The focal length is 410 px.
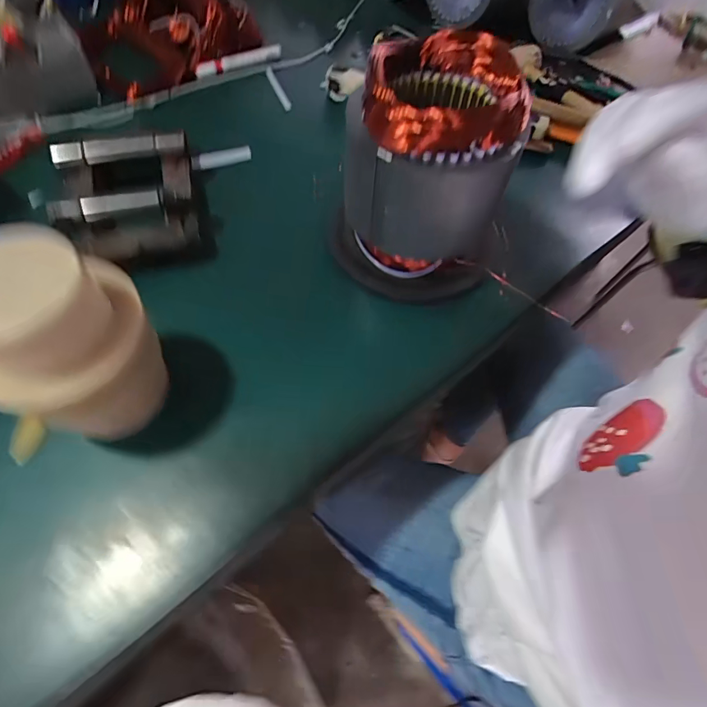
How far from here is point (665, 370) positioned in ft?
0.918

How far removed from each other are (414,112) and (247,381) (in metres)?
0.266

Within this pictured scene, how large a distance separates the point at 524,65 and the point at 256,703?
875mm

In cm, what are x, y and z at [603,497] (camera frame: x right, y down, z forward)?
(14.2, 8.2, 23.4)

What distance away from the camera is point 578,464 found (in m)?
0.263

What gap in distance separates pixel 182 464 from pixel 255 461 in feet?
0.203

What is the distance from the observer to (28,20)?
54.4 cm

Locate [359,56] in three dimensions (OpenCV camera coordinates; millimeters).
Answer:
(11, -513, 711)

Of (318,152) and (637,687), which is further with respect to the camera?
(318,152)

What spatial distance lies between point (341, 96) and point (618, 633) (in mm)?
722

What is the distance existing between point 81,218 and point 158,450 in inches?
9.98

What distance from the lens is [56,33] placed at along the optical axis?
0.537m

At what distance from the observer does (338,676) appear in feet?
2.918

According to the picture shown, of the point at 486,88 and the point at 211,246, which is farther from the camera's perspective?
the point at 211,246

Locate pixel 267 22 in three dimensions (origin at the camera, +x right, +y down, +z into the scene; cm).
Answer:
(-18.1, -69.4, 86.1)

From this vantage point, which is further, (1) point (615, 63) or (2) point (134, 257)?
(1) point (615, 63)

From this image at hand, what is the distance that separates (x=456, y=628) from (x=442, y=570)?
0.057 meters

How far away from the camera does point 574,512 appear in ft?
0.818

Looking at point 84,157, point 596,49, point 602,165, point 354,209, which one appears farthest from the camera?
point 596,49

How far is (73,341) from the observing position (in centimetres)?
25.1

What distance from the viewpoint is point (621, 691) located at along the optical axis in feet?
0.621

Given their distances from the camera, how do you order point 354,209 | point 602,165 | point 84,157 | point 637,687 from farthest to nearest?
1. point 84,157
2. point 354,209
3. point 602,165
4. point 637,687

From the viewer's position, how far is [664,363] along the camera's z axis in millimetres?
283
